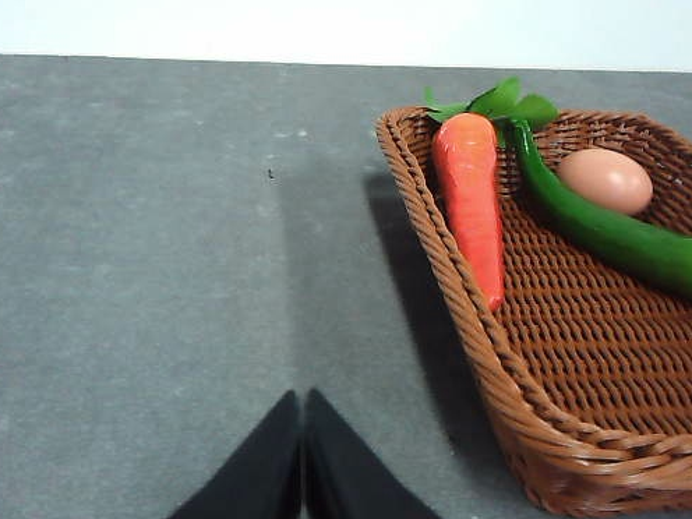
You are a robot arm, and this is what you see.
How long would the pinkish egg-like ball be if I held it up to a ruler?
approx. 5.8 centimeters
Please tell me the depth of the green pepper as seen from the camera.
approx. 35.6 centimeters
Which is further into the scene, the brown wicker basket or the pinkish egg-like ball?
the pinkish egg-like ball
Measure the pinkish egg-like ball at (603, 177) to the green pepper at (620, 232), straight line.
approx. 5.3 centimeters
